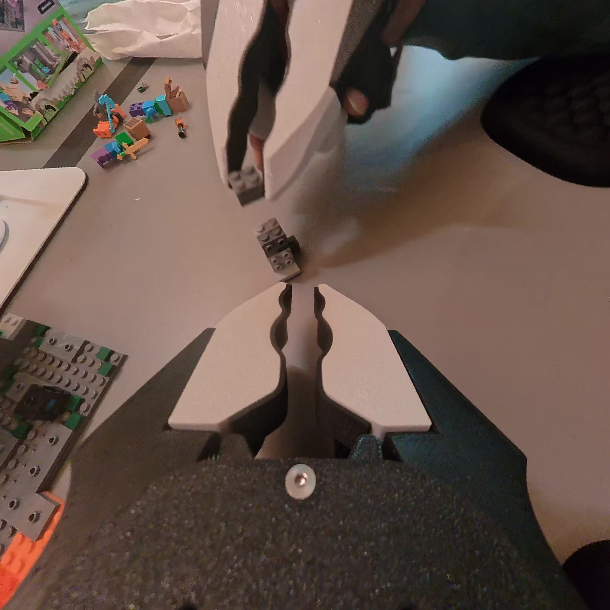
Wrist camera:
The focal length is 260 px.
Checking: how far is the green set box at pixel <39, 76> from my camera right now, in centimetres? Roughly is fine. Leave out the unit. 32
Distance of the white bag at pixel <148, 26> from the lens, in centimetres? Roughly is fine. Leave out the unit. 35
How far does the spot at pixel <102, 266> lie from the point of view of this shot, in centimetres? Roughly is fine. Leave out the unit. 21
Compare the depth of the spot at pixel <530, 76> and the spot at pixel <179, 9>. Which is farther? spot at pixel <179, 9>
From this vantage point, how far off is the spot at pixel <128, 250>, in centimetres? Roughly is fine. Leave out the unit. 22
